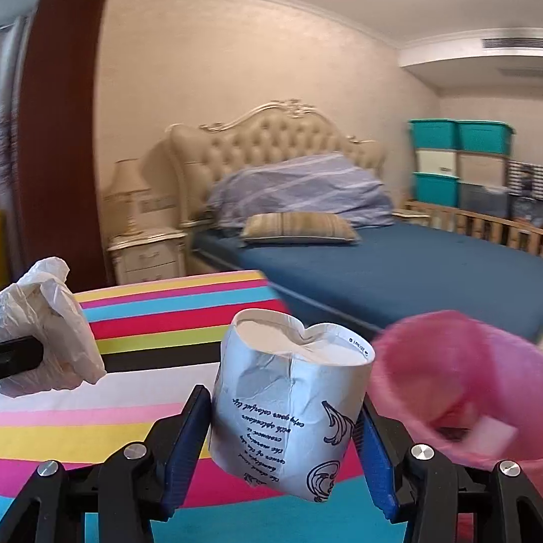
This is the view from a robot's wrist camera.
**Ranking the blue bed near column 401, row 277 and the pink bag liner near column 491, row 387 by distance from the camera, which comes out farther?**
blue bed

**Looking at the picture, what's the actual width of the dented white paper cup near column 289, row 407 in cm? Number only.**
4.9

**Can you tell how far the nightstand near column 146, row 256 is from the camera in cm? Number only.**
163.6

